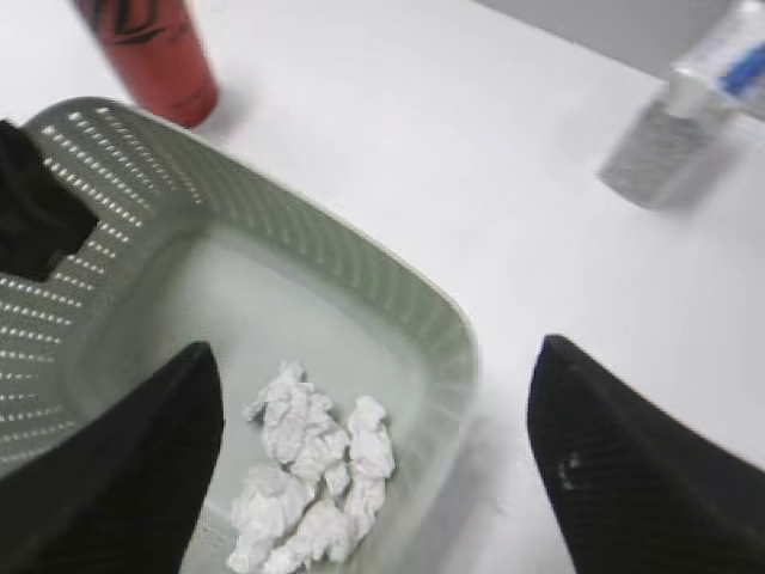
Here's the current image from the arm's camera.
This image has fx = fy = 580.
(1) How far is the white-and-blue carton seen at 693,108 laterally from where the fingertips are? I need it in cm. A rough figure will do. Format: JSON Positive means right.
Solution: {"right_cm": 15}
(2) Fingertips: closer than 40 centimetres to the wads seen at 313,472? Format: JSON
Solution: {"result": true}
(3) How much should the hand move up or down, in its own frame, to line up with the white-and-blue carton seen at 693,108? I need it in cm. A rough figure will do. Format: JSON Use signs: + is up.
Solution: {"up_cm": 3}
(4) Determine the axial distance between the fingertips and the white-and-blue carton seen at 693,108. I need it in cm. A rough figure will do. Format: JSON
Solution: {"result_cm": 18}
